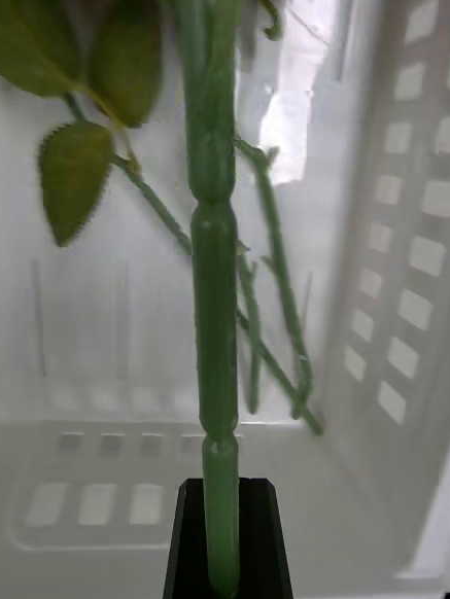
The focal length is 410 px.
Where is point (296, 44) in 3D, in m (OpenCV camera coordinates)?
(0.035, -0.127, 0.197)

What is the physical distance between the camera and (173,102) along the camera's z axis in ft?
0.66

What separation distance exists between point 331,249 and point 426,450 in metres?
0.11

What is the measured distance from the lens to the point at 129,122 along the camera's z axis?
6.95 inches

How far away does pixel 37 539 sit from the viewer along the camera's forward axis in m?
0.19

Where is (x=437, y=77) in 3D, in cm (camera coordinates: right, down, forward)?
(9.1, -9.5, 17.1)

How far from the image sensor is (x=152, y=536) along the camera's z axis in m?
0.20

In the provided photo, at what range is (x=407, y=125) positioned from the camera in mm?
190

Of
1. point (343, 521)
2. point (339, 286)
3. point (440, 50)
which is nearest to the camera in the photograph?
point (440, 50)

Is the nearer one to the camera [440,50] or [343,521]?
[440,50]

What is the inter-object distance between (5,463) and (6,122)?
18.4cm

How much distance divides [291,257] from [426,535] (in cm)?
14.8

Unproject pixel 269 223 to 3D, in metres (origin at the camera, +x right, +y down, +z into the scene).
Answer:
(0.025, -0.043, 0.227)

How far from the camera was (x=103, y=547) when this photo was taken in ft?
0.63

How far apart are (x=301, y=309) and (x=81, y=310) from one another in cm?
12.9

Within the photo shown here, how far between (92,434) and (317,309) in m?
0.16

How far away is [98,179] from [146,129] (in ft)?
0.17

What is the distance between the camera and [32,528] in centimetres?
19.7

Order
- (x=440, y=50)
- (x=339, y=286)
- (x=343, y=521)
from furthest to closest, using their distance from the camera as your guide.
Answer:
(x=339, y=286) > (x=343, y=521) > (x=440, y=50)

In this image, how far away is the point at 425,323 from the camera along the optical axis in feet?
0.59

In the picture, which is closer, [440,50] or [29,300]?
[440,50]

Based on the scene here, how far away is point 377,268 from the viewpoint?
21.6 centimetres
